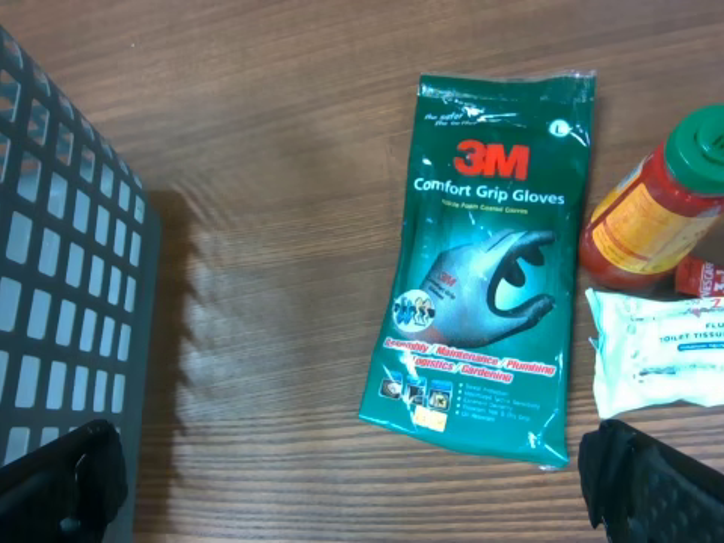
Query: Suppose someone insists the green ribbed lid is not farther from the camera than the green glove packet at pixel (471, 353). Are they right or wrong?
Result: right
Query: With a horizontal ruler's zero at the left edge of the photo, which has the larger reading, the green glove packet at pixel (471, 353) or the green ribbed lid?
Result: the green ribbed lid
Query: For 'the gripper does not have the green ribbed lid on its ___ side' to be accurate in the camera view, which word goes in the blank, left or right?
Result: left
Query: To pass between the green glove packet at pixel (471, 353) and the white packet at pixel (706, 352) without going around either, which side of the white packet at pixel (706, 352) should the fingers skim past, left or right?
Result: left
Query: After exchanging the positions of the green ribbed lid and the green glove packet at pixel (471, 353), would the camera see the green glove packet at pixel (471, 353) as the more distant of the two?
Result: no
